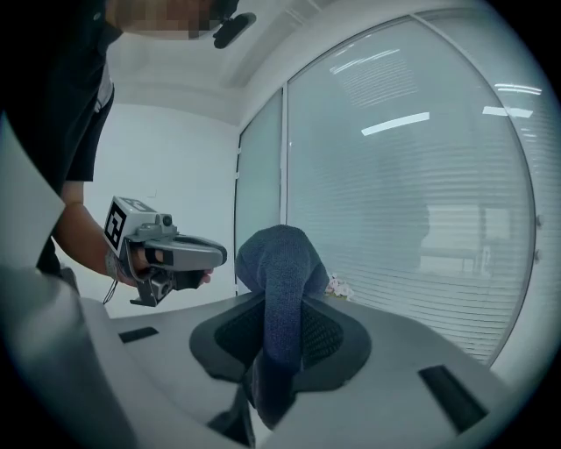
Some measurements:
| pixel (281, 309) depth estimate | 79 mm. |
| depth diff pixel (218, 157) - pixel (358, 272) | 946 mm. |
| the cloth located at (281, 281) to pixel (288, 190) straight line | 736 mm. |
| range to the cloth located at (281, 281) | 87 mm. |
